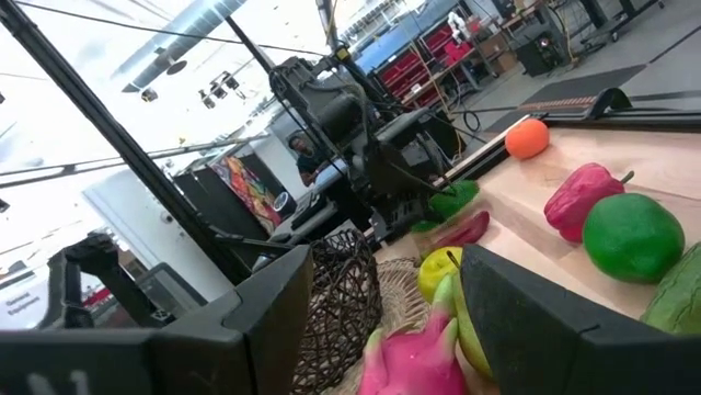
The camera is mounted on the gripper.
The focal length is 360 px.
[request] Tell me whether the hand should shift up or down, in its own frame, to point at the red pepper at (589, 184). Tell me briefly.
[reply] It's down in the gripper's frame.
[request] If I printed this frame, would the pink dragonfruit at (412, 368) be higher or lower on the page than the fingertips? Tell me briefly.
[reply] In the frame, the pink dragonfruit at (412, 368) appears lower than the fingertips.
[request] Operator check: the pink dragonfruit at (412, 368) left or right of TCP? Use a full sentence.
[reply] The pink dragonfruit at (412, 368) is positioned to the gripper's right.
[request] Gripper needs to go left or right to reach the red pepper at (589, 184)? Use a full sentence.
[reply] Aligning the TCP with the red pepper at (589, 184) requires a shift to the right.
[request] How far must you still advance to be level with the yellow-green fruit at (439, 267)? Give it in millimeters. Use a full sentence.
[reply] The yellow-green fruit at (439, 267) lies ahead of the gripper tips, along the gripper axis, by 269 mm.
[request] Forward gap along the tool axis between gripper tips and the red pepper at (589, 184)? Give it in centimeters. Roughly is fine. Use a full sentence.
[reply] The approach depth from the fingertips to the red pepper at (589, 184) is about 25 cm.
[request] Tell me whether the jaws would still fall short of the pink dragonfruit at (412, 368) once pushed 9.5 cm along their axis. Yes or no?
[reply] Yes
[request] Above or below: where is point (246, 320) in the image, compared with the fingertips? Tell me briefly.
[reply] Point (246, 320) appears below the fingertips in the image.
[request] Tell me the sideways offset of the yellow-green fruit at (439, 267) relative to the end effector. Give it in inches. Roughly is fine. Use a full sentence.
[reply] Compared with the fingertips, the yellow-green fruit at (439, 267) sits off to the side by 3 in to the right.
